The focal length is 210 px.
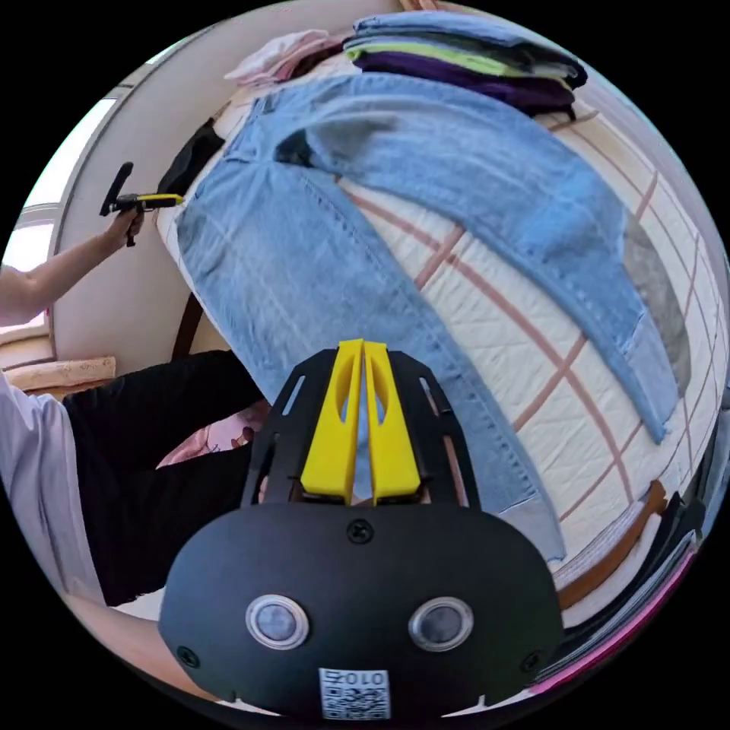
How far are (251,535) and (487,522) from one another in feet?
0.210

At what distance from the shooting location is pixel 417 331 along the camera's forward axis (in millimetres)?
221

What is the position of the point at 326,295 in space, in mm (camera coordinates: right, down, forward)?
(-49, -95, 247)

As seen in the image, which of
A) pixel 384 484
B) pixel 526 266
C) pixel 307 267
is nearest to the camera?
pixel 384 484

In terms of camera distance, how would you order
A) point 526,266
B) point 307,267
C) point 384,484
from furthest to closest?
1. point 307,267
2. point 526,266
3. point 384,484

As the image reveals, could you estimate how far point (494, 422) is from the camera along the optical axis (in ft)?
0.682

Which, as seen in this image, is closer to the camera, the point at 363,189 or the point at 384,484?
the point at 384,484

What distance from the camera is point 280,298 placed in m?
0.263

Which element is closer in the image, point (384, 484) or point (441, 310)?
point (384, 484)

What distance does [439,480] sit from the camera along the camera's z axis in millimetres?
61

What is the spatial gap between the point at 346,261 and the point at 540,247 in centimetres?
22.6

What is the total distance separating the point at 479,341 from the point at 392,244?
0.147 metres

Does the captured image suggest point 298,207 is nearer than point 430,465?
No

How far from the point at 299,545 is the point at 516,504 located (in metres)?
0.299

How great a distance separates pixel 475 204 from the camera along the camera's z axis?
17.6 cm

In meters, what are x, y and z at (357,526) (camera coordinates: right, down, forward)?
(-0.002, 0.040, 0.047)

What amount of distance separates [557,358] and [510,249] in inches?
5.19

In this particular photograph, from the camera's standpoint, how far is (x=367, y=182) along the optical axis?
211mm

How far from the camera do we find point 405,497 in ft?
0.199

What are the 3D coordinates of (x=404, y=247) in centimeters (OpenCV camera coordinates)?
(4.2, -14.3, 21.5)

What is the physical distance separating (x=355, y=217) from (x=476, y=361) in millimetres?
222

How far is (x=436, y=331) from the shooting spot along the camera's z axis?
0.705ft

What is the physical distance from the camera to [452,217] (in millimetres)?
191
